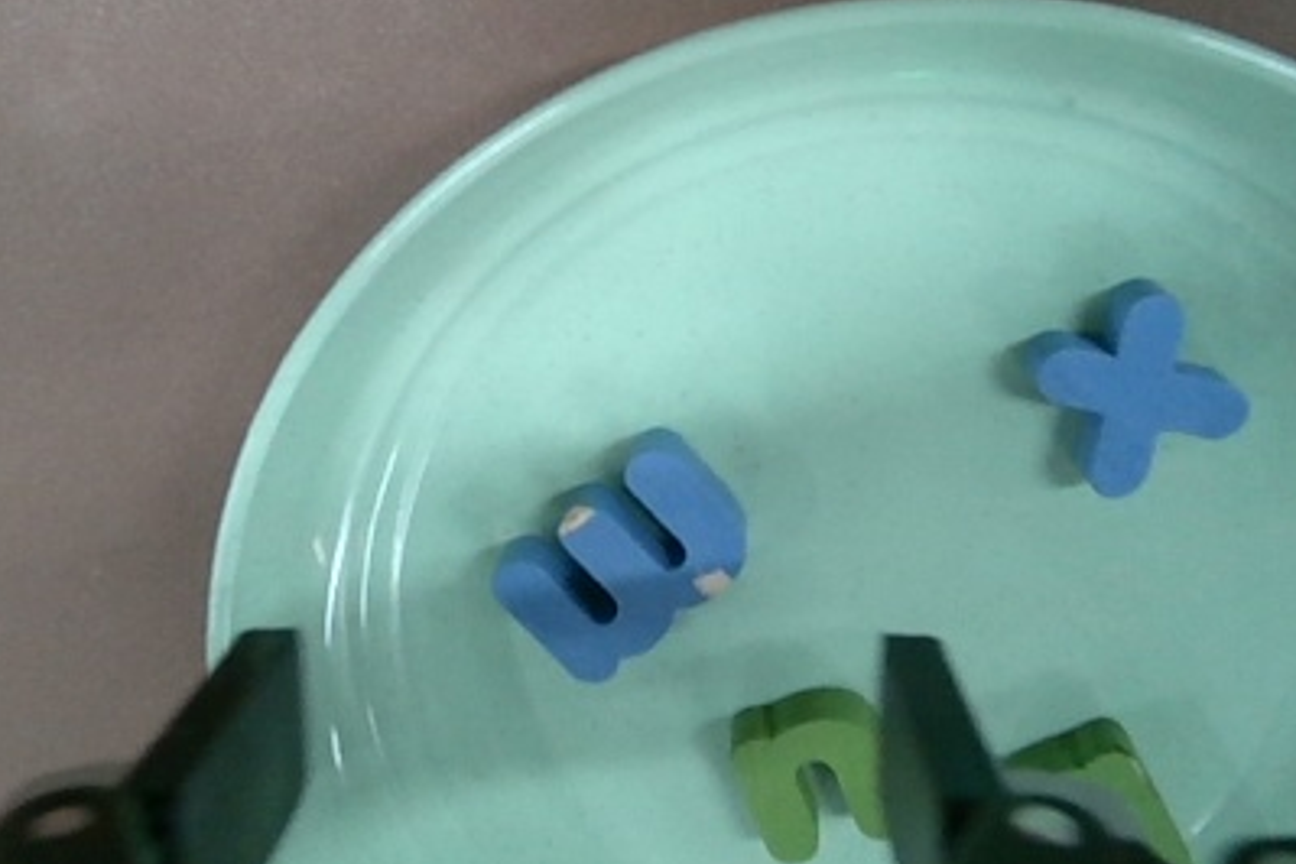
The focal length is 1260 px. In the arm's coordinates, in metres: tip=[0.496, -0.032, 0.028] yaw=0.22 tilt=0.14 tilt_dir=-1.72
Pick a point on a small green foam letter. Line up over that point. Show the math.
Small green foam letter: at (826, 725)
Spot straight below the gripper: (606, 629)
Error right in the picture ≈ 0.033 m
Error up in the picture ≈ -0.017 m
Picture right, in the arm's axes = (cos(yaw), sin(yaw)) = (cos(0.22), sin(0.22)) = (0.976, 0.218)
Picture up, in the arm's axes = (-sin(yaw), cos(yaw)) = (-0.218, 0.976)
Move = error right × picture right + error up × picture up = 0.033 × (0.976, 0.218) + (-0.017) × (-0.218, 0.976) = (0.036, -0.009) m
New position = tip + move = (0.496, -0.032) + (0.036, -0.009) = (0.532, -0.041) m
Length of the move = √(0.036² + (-0.009)²) = 0.037 m
Lined up already (within 0.02 m)? 0.037 ≥ 0.02, so no
